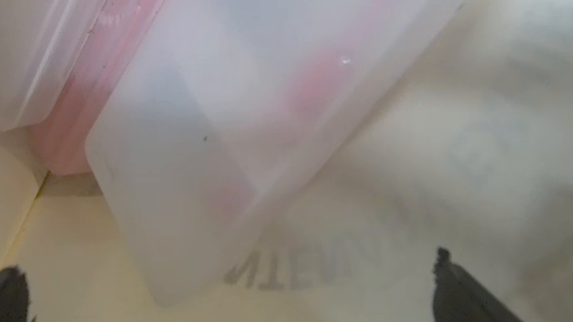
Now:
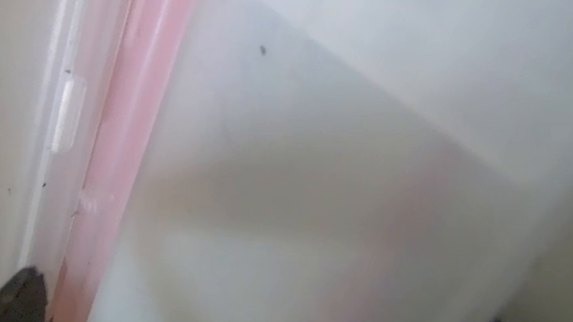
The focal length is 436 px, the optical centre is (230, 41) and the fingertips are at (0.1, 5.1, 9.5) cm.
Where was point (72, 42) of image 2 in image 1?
out of view
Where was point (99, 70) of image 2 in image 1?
out of view
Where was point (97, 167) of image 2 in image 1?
out of view
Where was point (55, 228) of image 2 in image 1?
[72, 41]
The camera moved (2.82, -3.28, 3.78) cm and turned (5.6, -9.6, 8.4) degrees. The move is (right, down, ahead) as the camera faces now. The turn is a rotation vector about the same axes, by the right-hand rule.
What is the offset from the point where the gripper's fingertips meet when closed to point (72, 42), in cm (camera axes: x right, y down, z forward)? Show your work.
Match in image 1: out of view, so can't triangulate
Depth by eye ≈ 12.0 cm
Right of the camera = (x - centre x) · depth / focal length = (72 - 230) · 12.0 / 436 = -4.3 cm
Down from the camera = (y - centre y) · depth / focal length = (42 - 41) · 12.0 / 436 = 0.0 cm
From the fingertips = (right, down, depth) - fingertips = (-4.3, 0.0, 12.0) - (0.1, 5.1, 9.5) = (-4.4, -5.1, 2.5) cm
Between the fingers? no
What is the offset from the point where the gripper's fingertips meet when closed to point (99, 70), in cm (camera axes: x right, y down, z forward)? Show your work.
Match in image 1: out of view, so can't triangulate
Depth by eye ≈ 12.8 cm
Right of the camera = (x - centre x) · depth / focal length = (99 - 230) · 12.8 / 436 = -3.8 cm
Down from the camera = (y - centre y) · depth / focal length = (70 - 41) · 12.8 / 436 = 0.9 cm
From the fingertips = (right, down, depth) - fingertips = (-3.8, 0.9, 12.8) - (0.1, 5.1, 9.5) = (-3.9, -4.2, 3.3) cm
Between the fingers? no
